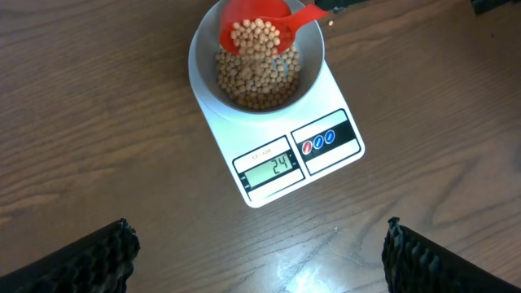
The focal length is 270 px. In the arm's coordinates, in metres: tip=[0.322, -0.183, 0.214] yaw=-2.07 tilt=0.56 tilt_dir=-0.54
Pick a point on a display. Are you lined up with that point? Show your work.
Display: pixel (271, 166)
Spot straight below the gripper: (256, 195)
Error right in the picture ≈ 0.016 m
Error up in the picture ≈ 0.033 m
Picture right, in the arm's axes = (cos(yaw), sin(yaw)) = (cos(-2.07), sin(-2.07)) = (-0.479, -0.878)
Picture up, in the arm's axes = (-sin(yaw), cos(yaw)) = (0.878, -0.479)
Move = error right × picture right + error up × picture up = 0.016 × (-0.479, -0.878) + 0.033 × (0.878, -0.479) = (0.021, -0.030) m
Goal = tip + move = (0.322, -0.183) + (0.021, -0.030) = (0.343, -0.213) m
Distance to move = √(0.021² + (-0.030)²) = 0.037 m
Lined up (within 0.02 m)? 0.037 ≥ 0.02, so no
